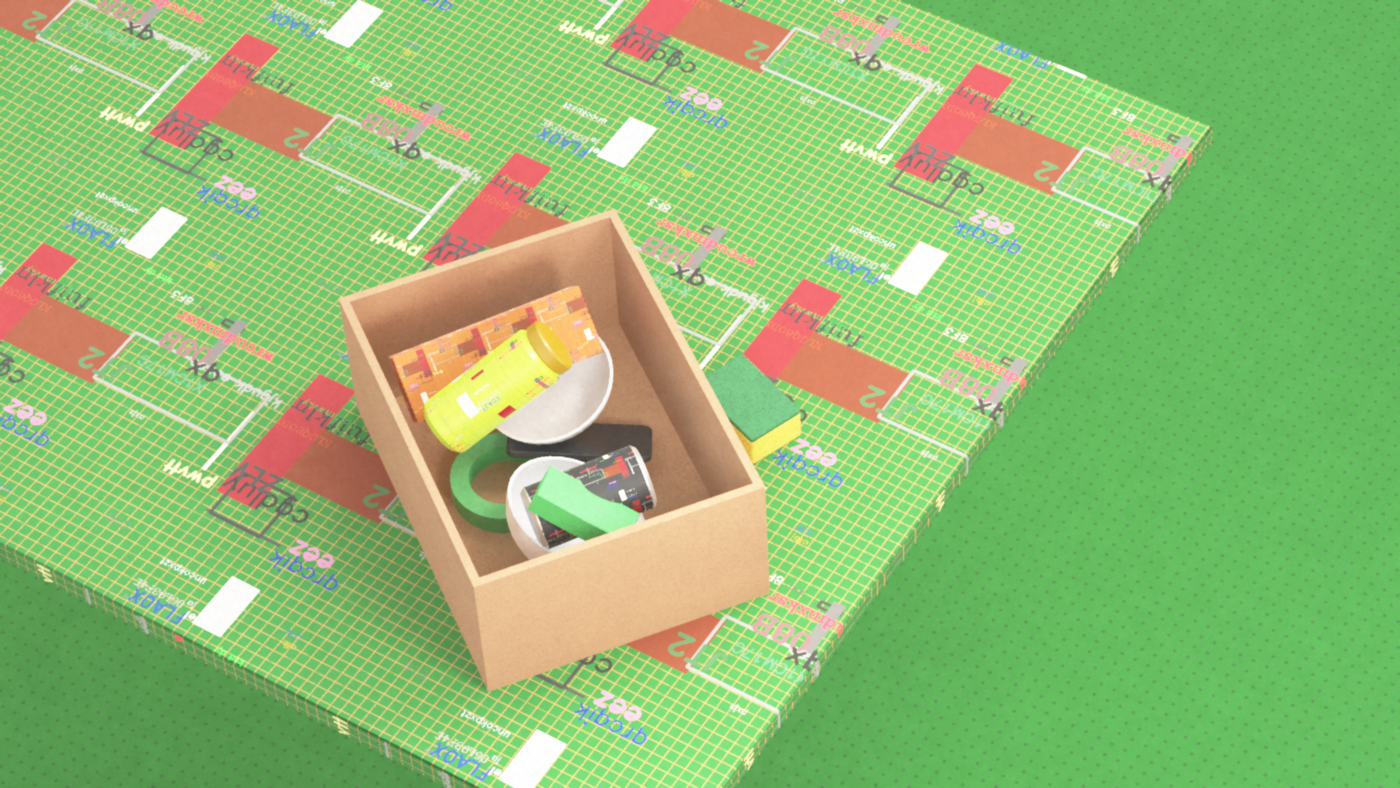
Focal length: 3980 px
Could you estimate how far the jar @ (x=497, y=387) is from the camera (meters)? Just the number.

3.9

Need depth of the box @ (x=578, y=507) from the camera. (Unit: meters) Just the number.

3.9

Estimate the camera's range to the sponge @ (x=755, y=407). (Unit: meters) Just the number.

4.1

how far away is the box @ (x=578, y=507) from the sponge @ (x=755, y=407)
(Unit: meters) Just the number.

0.3

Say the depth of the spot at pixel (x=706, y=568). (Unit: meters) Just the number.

3.9

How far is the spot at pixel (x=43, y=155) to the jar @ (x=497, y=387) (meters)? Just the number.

0.8

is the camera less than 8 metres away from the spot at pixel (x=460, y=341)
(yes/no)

Yes.

